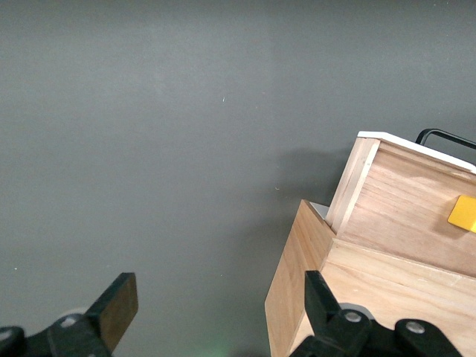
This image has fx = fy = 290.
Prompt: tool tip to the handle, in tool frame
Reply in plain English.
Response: 276 millimeters right, 109 millimeters up and 257 millimeters forward, gripper frame.

